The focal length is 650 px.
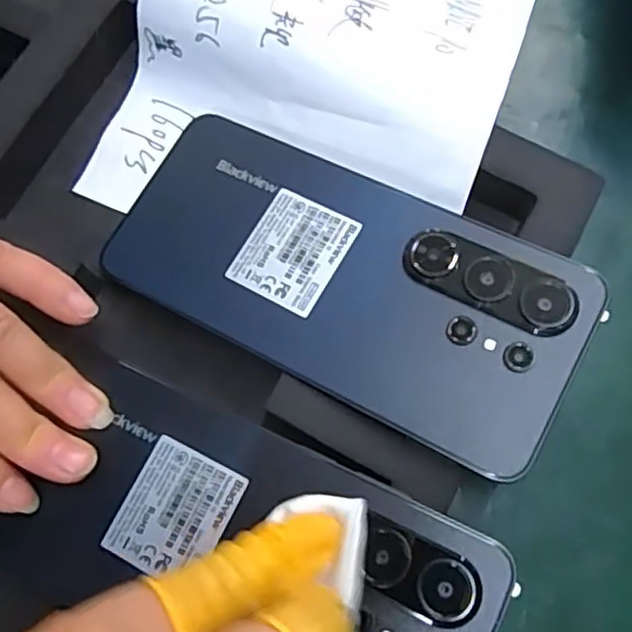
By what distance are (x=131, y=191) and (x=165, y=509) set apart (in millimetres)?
126

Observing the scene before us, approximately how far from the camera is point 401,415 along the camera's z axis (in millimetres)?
206

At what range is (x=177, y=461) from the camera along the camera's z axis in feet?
0.706

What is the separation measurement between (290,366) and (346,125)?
0.096 metres

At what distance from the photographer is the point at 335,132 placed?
0.250 metres

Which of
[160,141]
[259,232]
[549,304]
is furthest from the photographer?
[160,141]

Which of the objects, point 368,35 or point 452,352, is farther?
point 368,35

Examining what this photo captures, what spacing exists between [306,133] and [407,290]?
0.078m

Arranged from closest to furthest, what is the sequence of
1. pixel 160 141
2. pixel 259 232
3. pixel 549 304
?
pixel 549 304 < pixel 259 232 < pixel 160 141

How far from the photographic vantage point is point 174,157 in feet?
0.841

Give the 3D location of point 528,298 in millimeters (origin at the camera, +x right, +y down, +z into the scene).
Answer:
(69, -6, 210)

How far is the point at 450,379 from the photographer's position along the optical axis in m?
0.208

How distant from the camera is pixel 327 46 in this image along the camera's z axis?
24.5 cm

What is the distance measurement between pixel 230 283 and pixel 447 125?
0.098 m

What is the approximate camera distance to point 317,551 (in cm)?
18.2

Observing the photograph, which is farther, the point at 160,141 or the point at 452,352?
the point at 160,141

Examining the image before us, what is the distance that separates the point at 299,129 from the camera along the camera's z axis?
0.254 meters

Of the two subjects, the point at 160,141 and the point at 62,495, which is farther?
the point at 160,141

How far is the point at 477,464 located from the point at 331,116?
139 millimetres

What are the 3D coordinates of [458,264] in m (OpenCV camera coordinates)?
(0.047, -0.017, 0.216)

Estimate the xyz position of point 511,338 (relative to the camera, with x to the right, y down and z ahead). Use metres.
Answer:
(0.063, 0.007, 0.208)

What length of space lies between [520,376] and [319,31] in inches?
5.78

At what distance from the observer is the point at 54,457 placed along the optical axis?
0.696 ft
